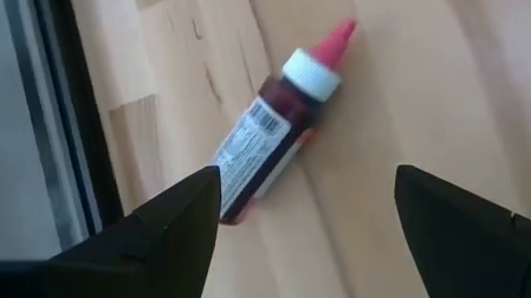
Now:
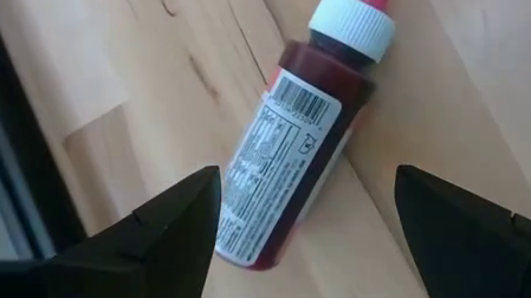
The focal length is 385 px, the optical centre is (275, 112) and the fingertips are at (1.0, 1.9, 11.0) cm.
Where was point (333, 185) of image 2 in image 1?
[287, 178]
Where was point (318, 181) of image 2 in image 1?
[271, 173]
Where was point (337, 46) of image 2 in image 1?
[297, 87]
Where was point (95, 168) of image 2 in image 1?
[128, 137]
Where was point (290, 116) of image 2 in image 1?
[256, 128]
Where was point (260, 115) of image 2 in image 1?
[239, 123]
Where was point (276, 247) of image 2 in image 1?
[237, 211]
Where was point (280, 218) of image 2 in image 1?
[241, 192]
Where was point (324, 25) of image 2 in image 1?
[291, 71]
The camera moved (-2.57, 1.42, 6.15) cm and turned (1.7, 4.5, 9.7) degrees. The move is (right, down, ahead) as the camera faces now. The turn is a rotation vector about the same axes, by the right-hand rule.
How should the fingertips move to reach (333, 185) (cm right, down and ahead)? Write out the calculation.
Same point in image 1: (287, 178)
Lens distortion: small
With the camera's turn undone = (287, 178) rotated by (-1.7, -4.5, -9.7) degrees = (269, 189)
Disparity in x = 269 − 333 = -64 px
Pixels from centre = 269 − 275 = -6 px
Depth = (focal length × move right − pixels from centre × move ahead) ÷ disparity = (385 × (-2.57) − (-6) × 6.15) ÷ (-64) = (-989.45 − (-36.9)) ÷ (-64) = -952.55 ÷ (-64) = 14.9 cm
Right of the camera = (x − centre x) × depth ÷ focal length = (333 − 275) × 14.9 ÷ 385 = 2.2 cm
Down from the camera = (y − centre y) × depth ÷ focal length = (185 − 112) × 14.9 ÷ 385 = 2.8 cm
Offset = (right, down, depth) − fingertips = (2.2, 2.8, 14.9) − (1.0, 1.9, 11.0) = (1.2, 0.9, 3.9) cm
Between the fingers? no
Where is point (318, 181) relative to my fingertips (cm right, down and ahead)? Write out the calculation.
Same point in image 1: (271, 173)
Lens distortion: small
With the camera's turn undone = (271, 173) rotated by (-1.7, -4.5, -9.7) degrees = (252, 187)
Disparity in x = 252 − 318 = -66 px
Pixels from centre = 252 − 275 = -23 px
Depth = (focal length × move right − pixels from centre × move ahead) ÷ disparity = (385 × (-2.57) − (-23) × 6.15) ÷ (-66) = (-989.45 − (-141.45)) ÷ (-66) = -848 ÷ (-66) = 12.8 cm
Right of the camera = (x − centre x) × depth ÷ focal length = (318 − 275) × 12.8 ÷ 385 = 1.4 cm
Down from the camera = (y − centre y) × depth ÷ focal length = (181 − 112) × 12.8 ÷ 385 = 2.3 cm
Offset = (right, down, depth) − fingertips = (1.4, 2.3, 12.8) − (1.0, 1.9, 11.0) = (0.4, 0.4, 1.8) cm
Between the fingers? no
